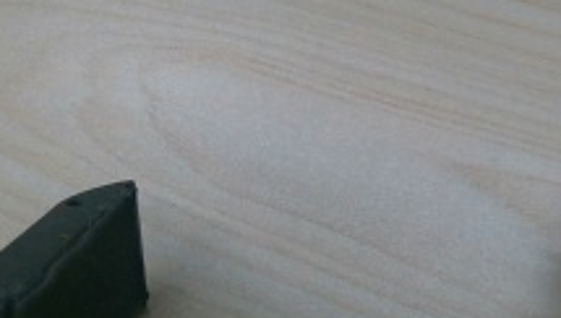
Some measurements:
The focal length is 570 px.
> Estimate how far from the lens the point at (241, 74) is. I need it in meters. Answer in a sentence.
The depth at the point at (241, 74) is 0.128 m.
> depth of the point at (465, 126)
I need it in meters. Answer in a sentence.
The point at (465, 126) is at a depth of 0.117 m.
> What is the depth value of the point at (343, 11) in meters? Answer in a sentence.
Judging by eye, the point at (343, 11) is 0.136 m from the camera.
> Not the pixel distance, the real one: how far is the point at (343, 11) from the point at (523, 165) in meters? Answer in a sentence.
Going straight from the point at (343, 11) to the point at (523, 165) covers 0.056 m.
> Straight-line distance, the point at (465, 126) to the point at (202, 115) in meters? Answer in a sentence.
The vector from the point at (465, 126) to the point at (202, 115) has a length of 0.056 m.
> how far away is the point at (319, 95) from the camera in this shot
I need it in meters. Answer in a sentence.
Along the camera's viewing axis, the point at (319, 95) is 0.124 m out.
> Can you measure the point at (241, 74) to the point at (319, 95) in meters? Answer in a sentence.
Between the point at (241, 74) and the point at (319, 95), the distance is 0.018 m.
